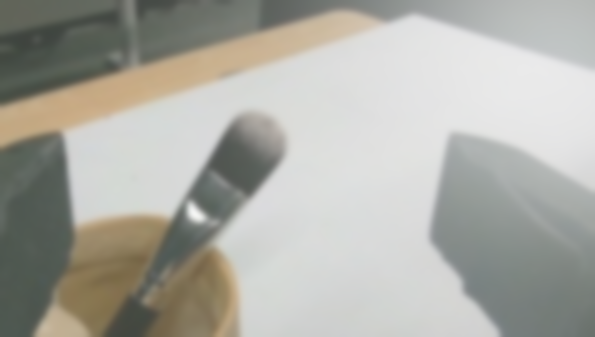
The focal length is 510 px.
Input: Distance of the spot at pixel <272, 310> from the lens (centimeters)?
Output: 24.0
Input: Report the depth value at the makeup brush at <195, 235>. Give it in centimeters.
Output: 15.5
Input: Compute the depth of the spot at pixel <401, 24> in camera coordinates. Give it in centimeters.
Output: 58.4
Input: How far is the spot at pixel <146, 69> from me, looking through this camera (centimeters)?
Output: 47.7
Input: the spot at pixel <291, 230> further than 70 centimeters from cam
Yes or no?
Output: No.
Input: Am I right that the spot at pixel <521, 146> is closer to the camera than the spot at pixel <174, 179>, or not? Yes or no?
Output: No.
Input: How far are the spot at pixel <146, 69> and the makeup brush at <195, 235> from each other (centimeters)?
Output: 36.1
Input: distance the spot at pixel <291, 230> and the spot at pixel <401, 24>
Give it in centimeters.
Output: 37.1
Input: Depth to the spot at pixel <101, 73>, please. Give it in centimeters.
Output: 181.1
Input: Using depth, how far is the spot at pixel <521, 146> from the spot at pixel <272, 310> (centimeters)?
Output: 24.4
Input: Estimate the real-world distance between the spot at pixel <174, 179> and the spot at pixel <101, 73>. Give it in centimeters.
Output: 167.1
